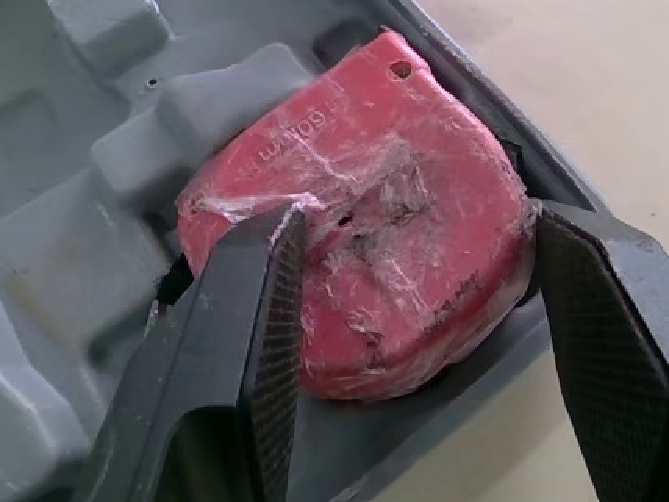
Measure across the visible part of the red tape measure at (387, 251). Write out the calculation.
Real size ≈ 5.1 cm
Edges: (261, 118), (477, 346)
Apparent size = √((477 - 261)² + (346 - 118)²) = 314 px
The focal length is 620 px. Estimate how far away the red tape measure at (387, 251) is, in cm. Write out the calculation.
Distance from the camera = focal length · real size / apparent size = 620 · 5.1 / 314 = 10.1 cm
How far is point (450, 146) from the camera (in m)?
0.098
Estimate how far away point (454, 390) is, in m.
0.098
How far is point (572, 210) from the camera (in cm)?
9.3
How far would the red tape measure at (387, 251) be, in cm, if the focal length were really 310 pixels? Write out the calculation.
Distance from the camera = focal length · real size / apparent size = 310 · 5.1 / 314 = 5.0 cm
